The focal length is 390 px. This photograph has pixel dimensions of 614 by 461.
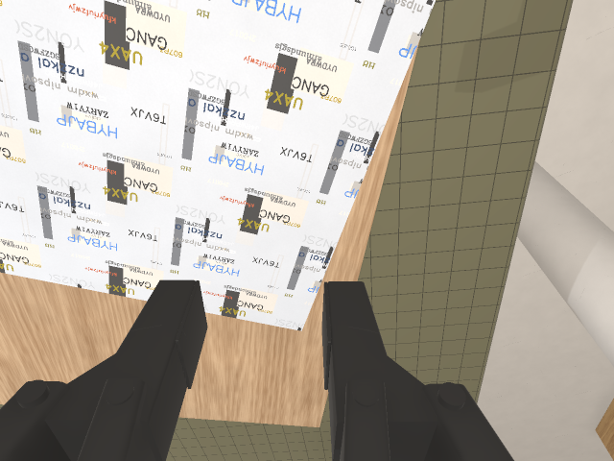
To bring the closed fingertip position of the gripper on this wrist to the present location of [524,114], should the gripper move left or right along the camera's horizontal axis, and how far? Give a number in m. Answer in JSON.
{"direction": "right", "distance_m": 0.109}

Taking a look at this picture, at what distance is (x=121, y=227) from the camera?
0.210m

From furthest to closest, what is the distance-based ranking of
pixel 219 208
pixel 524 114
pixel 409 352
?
pixel 409 352
pixel 219 208
pixel 524 114

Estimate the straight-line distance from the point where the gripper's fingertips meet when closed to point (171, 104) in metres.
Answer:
0.114

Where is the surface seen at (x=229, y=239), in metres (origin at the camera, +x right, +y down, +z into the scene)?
(-0.043, 0.005, 0.215)

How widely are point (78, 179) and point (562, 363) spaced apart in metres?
1.624

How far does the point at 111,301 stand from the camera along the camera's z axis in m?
0.243

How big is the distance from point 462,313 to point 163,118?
206mm

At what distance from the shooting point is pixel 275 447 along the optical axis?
346 millimetres

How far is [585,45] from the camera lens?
784 millimetres

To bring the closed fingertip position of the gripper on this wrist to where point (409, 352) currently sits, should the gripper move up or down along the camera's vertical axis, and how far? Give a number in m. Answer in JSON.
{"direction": "down", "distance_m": 0.066}

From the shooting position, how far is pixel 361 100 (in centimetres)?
17.1

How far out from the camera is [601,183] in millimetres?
962

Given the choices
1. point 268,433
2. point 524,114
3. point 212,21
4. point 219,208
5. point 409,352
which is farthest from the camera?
point 268,433

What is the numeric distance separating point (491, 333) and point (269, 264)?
0.511 ft

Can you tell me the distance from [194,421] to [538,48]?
341mm

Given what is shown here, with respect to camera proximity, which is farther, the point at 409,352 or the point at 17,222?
the point at 409,352

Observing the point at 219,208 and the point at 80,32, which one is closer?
the point at 80,32

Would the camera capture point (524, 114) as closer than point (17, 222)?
Yes

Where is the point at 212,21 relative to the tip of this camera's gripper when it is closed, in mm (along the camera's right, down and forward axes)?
(-26, -102, 53)

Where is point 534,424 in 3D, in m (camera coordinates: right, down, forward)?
(0.934, 0.796, 1.596)

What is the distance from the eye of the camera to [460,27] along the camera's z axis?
155mm

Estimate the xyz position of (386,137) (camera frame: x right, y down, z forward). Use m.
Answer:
(0.037, -0.043, 0.180)

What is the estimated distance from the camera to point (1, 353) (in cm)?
27.4

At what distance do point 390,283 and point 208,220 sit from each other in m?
0.112

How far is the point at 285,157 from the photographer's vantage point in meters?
0.186

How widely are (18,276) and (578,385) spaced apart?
5.813ft
